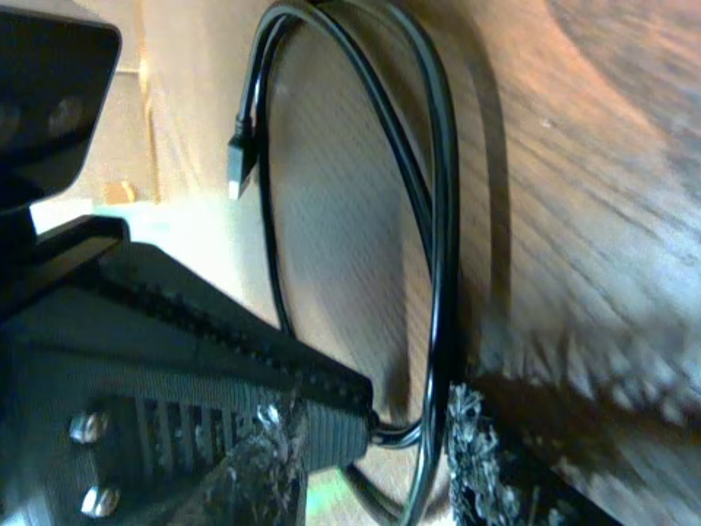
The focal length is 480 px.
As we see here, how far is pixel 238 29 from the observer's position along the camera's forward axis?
0.635ft

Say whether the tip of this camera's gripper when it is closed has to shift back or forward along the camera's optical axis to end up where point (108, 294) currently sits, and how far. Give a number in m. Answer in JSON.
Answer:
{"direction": "forward", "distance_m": 0.023}

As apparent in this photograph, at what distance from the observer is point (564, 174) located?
0.200 feet

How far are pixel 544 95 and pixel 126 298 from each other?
0.102 m

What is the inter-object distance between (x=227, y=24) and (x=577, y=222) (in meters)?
0.197

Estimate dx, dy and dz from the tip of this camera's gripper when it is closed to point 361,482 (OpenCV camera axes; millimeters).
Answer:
(-1, 34, 52)

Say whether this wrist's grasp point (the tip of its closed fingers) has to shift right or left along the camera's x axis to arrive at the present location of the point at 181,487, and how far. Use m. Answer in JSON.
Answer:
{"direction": "left", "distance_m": 0.044}

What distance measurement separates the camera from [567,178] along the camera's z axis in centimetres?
6.1

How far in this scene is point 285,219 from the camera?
176mm

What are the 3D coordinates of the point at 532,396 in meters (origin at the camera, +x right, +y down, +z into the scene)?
(0.029, 0.021, 0.074)

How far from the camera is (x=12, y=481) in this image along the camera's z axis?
103mm

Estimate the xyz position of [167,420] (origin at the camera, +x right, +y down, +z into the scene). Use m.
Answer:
(-0.040, 0.034, 0.105)

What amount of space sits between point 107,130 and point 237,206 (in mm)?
543

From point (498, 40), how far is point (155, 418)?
98 millimetres

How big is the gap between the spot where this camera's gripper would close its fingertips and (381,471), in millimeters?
47

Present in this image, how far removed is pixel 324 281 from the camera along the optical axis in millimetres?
150

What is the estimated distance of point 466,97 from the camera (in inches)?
2.98

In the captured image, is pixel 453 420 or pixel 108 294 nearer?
pixel 453 420

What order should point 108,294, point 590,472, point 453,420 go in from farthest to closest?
point 108,294
point 453,420
point 590,472

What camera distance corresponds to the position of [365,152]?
0.366 feet

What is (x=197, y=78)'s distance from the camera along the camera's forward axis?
0.289 meters

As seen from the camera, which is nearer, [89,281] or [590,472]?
[590,472]

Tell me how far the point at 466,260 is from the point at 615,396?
0.107 feet

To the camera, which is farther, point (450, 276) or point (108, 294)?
point (108, 294)

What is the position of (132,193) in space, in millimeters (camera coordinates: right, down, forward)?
(-324, -104, 723)

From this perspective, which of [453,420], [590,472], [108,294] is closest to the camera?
[590,472]

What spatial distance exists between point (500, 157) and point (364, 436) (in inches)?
2.93
